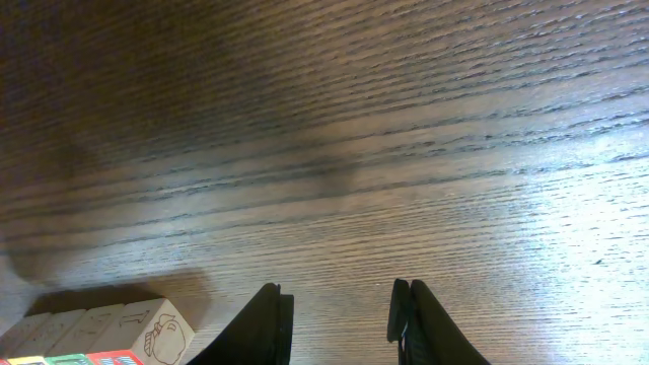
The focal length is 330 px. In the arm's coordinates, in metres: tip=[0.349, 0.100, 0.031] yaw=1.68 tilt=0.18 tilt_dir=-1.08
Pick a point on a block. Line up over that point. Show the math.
Block: at (147, 338)
Where the gripper would land: (338, 222)
Gap right in the image: about -0.090 m
Gap up in the image: about -0.067 m
Image right, in the arm's axes = (cos(yaw), sin(yaw)) = (cos(1.68), sin(1.68)) = (-0.109, 0.994)
Image up, in the arm's axes = (-sin(yaw), cos(yaw)) = (-0.994, -0.109)
Move = gap right * image right + gap up * image up = -0.090 * (-0.109, 0.994) + (-0.067) * (-0.994, -0.109) = (0.076, -0.082) m
Goal = tip + move = (0.349, 0.100) + (0.076, -0.082) = (0.425, 0.018) m
Length of the move = sqrt(0.076^2 + (-0.082)^2) = 0.112 m
Lined up to begin with (within 0.02 m)? 0.112 >= 0.02, so no
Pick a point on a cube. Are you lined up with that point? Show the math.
Cube: at (82, 335)
Where the gripper would land: (338, 222)
Gap right in the image: about -0.130 m
Gap up in the image: about -0.075 m
Image right, in the arm's axes = (cos(yaw), sin(yaw)) = (cos(1.68), sin(1.68)) = (-0.109, 0.994)
Image up, in the arm's axes = (-sin(yaw), cos(yaw)) = (-0.994, -0.109)
Move = gap right * image right + gap up * image up = -0.130 * (-0.109, 0.994) + (-0.075) * (-0.994, -0.109) = (0.089, -0.121) m
Goal = tip + move = (0.349, 0.100) + (0.089, -0.121) = (0.438, -0.021) m
Length of the move = sqrt(0.089^2 + (-0.121)^2) = 0.150 m
Lined up (within 0.02 m)? 0.150 >= 0.02, so no
